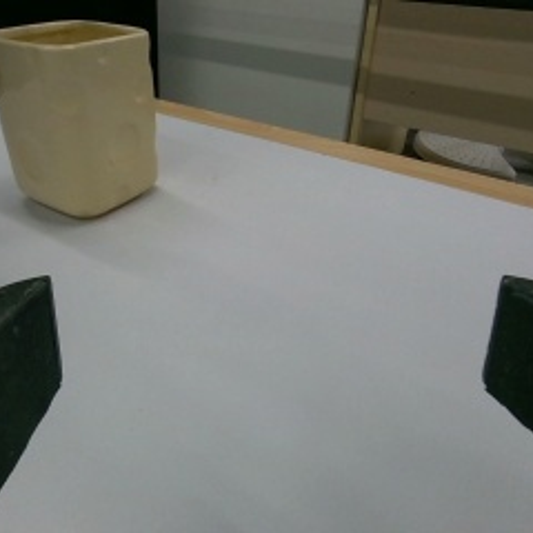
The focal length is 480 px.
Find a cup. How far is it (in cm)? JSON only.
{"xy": [69, 65], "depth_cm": 26.4}
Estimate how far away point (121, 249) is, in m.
0.29
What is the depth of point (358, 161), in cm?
45.7
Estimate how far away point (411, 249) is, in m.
0.30
